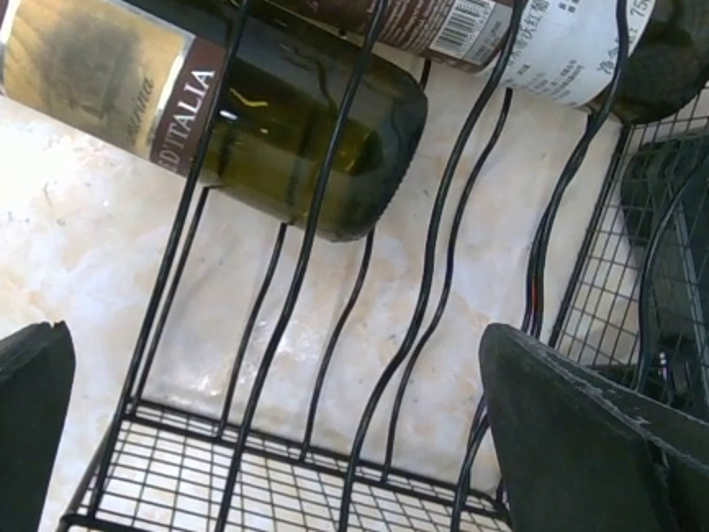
### What distance separates the point at (158, 43) from the camera? Give it in cm.
about 23.0 centimeters

### Could you work out the distance between the point at (158, 43) and the point at (220, 110)? Give it in cm.
about 3.0 centimeters

### What's the distance to the point at (220, 110) from the camera position? Give it in cm.
about 23.8 centimeters

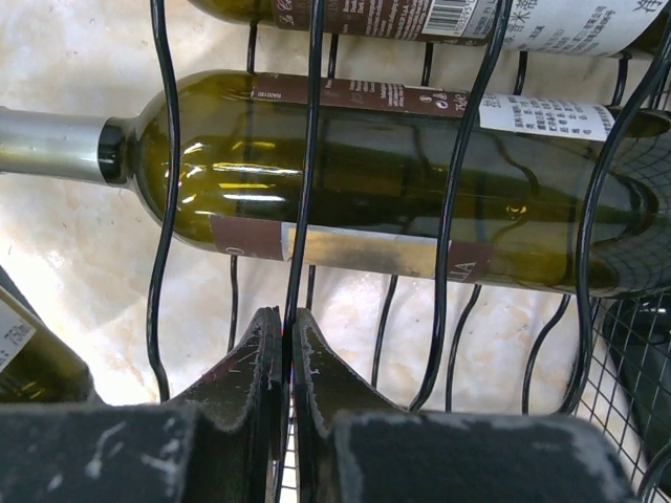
### What distance separates the point at (358, 353) from the camera? Give it in cm.
about 26.0 centimeters

### Could you work out the distance between the point at (247, 143) and the point at (337, 223)? Give it in cm.
about 4.2 centimeters

### What's the distance to the point at (664, 194) from the camera position? Give it in cm.
about 16.5 centimeters

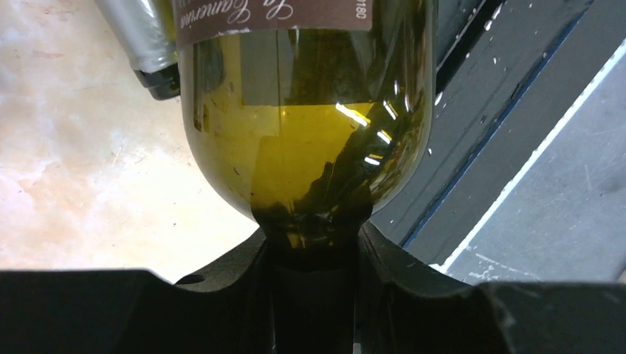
### What distance separates the point at (47, 29) from the camera? Give it in cm.
about 15.0 centimeters

### Could you work out the distance between the point at (47, 29) and the point at (266, 277)? Give it in cm.
about 16.0 centimeters

### What's the distance to the point at (469, 111) from the camera position? Give it in cm.
about 24.0 centimeters

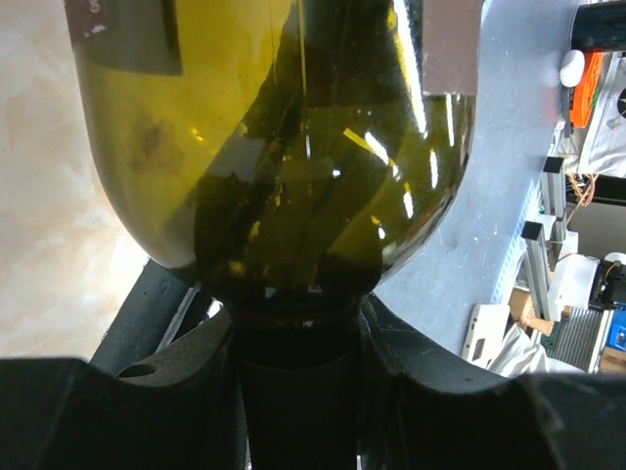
### What distance separates the point at (78, 181) from the camera? Give it in cm.
about 14.1 centimeters

### Could you work out the distance between the point at (10, 143) and the point at (484, 343)? Give it in cm.
about 57.8 centimeters

### What's the distance to the point at (334, 161) from the camera position? Give it in cm.
about 6.1 centimeters

